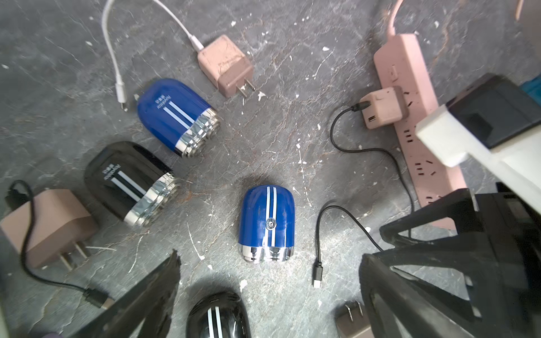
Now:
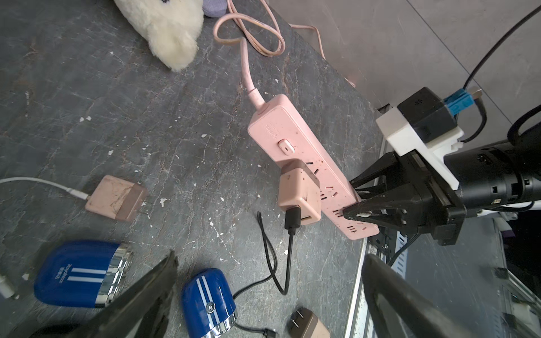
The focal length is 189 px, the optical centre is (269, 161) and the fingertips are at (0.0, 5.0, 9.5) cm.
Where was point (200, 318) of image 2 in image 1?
[257, 227]
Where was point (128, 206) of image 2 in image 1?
[233, 74]
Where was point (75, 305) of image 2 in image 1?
[162, 140]
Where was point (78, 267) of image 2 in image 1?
[174, 103]
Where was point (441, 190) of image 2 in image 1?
out of view
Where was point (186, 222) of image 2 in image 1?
[274, 128]
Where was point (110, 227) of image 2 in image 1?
[209, 93]
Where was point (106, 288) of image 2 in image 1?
[187, 138]
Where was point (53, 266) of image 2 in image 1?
[157, 93]
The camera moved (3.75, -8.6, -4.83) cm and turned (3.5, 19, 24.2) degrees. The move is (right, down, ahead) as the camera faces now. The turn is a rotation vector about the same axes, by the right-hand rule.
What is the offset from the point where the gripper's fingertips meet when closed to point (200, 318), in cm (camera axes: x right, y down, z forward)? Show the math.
In image 1: (257, 227)
Lens distortion: small, but non-square pixels can throw off triangulation
Depth by eye ≈ 21.3 cm
Right of the camera ≈ -7.8 cm
Down from the camera ≈ 16.6 cm
From the fingertips = (right, down, depth) − fingertips = (-7.8, 16.6, 21.3) − (0.0, 5.0, 9.5) = (-7.8, 11.6, 11.8) cm
Is that point where the fingertips would close? no
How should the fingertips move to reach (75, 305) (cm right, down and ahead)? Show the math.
In image 1: (162, 140)
Lens distortion: small, but non-square pixels can throw off triangulation
Depth by eye ≈ 18.0 cm
Right of the camera ≈ -18.5 cm
Down from the camera ≈ 12.9 cm
From the fingertips = (right, down, depth) − fingertips = (-18.5, 12.9, 18.0) − (0.0, 5.0, 9.5) = (-18.5, 7.9, 8.5) cm
Is that point where the fingertips would close? no
